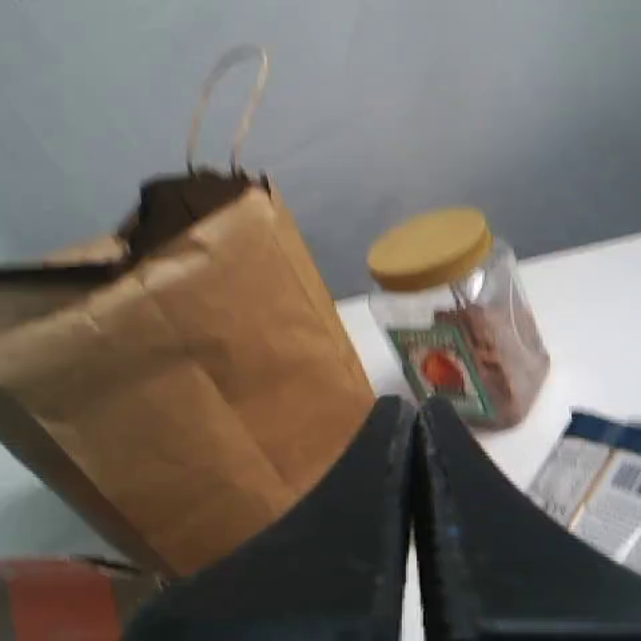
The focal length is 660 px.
To end up at the brown paper bag at (180, 387), should the spaghetti package at (622, 484) be nudged left or right?
Answer: left
In the image, does the brown paper bag at (180, 387) appear up or down from the spaghetti package at (622, 484)?
Answer: up
